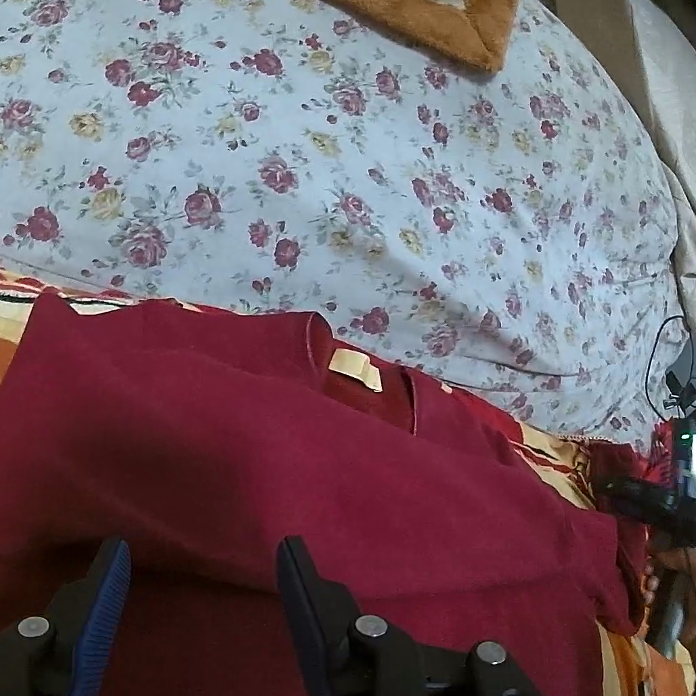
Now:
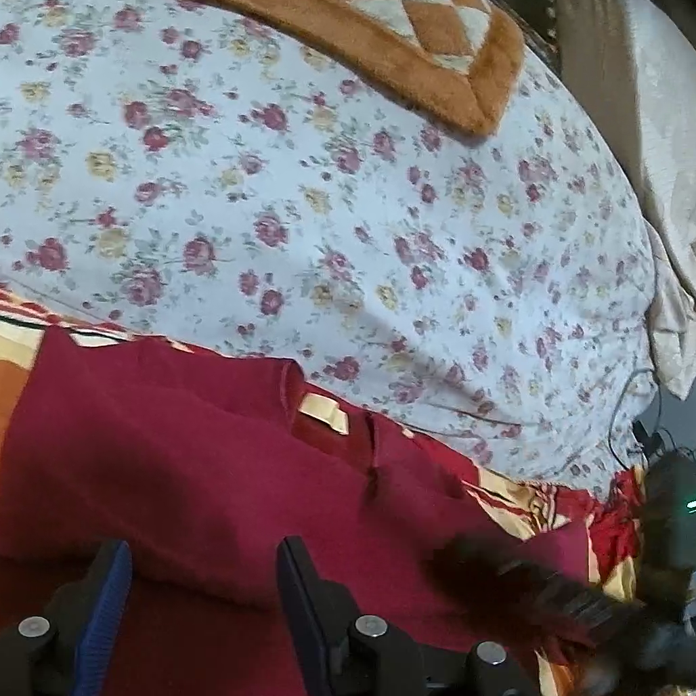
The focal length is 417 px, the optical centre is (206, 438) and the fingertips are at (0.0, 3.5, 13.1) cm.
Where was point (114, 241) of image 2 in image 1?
[108, 202]
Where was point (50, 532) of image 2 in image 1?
[38, 520]
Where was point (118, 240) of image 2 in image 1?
[112, 200]
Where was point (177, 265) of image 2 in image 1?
[180, 221]
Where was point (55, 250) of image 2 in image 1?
[45, 219]
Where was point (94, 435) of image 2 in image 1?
[93, 410]
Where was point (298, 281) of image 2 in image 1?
[314, 228]
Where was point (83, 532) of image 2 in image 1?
[81, 520]
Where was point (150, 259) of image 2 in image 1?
[149, 217]
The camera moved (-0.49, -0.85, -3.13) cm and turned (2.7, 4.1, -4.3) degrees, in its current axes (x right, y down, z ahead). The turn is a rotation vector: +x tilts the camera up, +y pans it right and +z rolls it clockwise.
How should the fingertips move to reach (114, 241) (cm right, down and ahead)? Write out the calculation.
In image 1: (108, 202)
Lens distortion: too large to triangulate
Depth ≈ 28.1 cm
Right of the camera ≈ -6.9 cm
Down from the camera ≈ -14.7 cm
From the fingertips = (right, down, depth) − fingertips = (-6.9, -14.7, 28.1) − (0.0, 3.5, 13.1) = (-6.9, -18.2, 15.0) cm
If I closed now, would that point be between the fingertips? no
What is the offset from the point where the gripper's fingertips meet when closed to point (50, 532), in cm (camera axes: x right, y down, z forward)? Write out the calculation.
In image 1: (38, 520)
Lens distortion: small
Corrected for the turn = (38, 520) rotated by (-2.7, -4.1, 4.3) degrees = (-6, 529)
Parallax in x = -6 − 50 = -56 px
Pixels from centre = -6 − 206 = -212 px
Depth = (focal length × move right − pixels from centre × move ahead) / parallax = (417 × (-0.49) − (-212) × (-3.13)) / (-56) = (-204.33 − 663.56) / (-56) = -867.89 / (-56) = 15.5 cm
Right of the camera ≈ -6.2 cm
Down from the camera ≈ 3.7 cm
From the fingertips = (right, down, depth) − fingertips = (-6.2, 3.7, 15.5) − (0.0, 3.5, 13.1) = (-6.2, 0.2, 2.4) cm
If I closed now, would that point be between the fingertips? no
